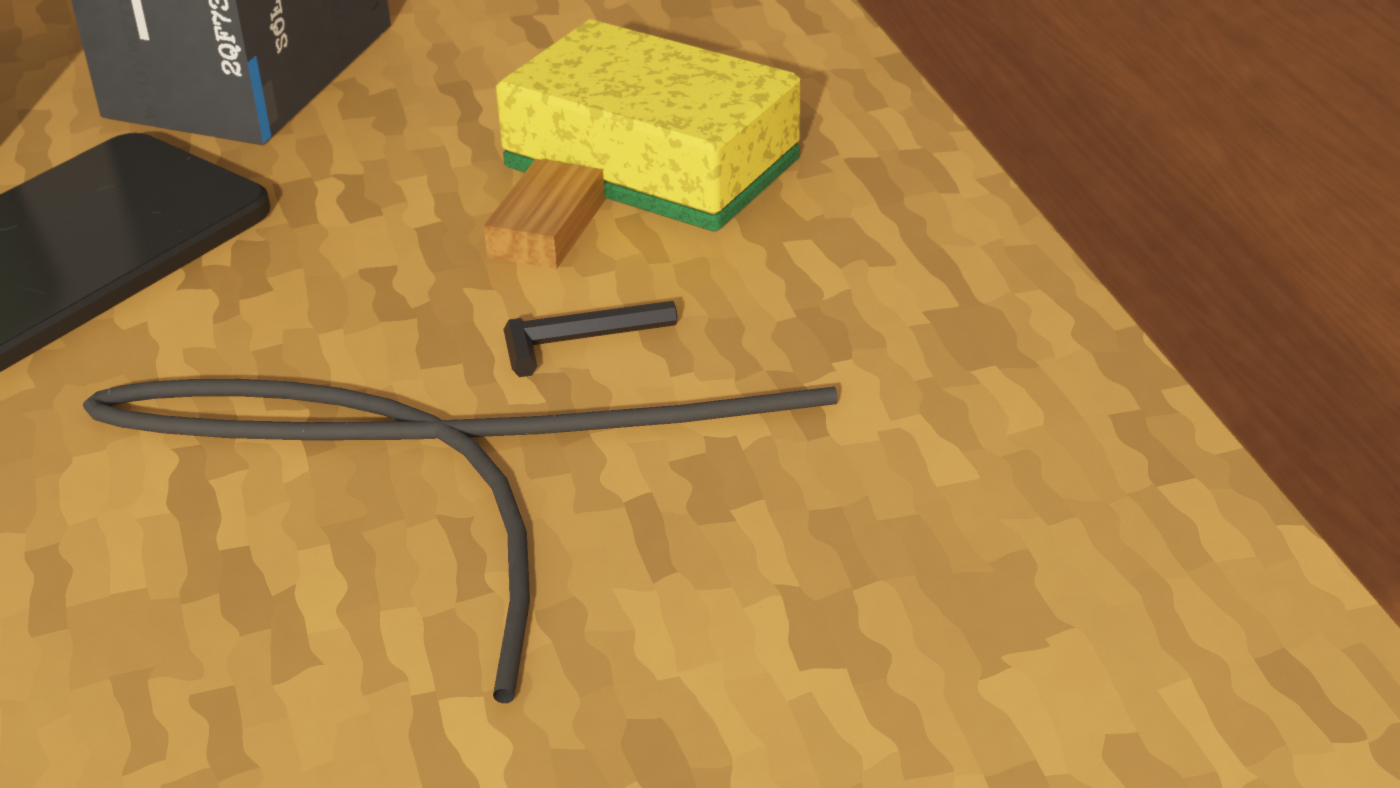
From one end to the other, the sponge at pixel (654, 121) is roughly 10.1 centimetres.
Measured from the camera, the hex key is 54.1 centimetres away.
